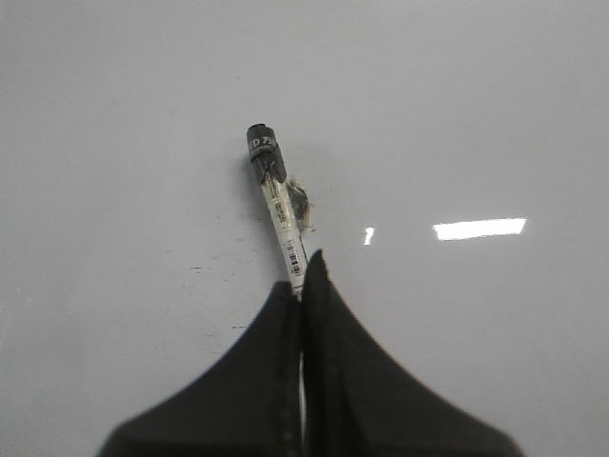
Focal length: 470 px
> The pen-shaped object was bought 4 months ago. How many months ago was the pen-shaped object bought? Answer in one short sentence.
It was bought 4 months ago.
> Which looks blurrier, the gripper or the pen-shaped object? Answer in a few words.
The gripper looks blurrier
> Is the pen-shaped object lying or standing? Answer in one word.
Lying
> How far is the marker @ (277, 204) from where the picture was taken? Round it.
31 cm.
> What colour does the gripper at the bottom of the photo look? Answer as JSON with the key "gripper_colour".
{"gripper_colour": "black"}
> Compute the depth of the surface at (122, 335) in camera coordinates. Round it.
33 cm.
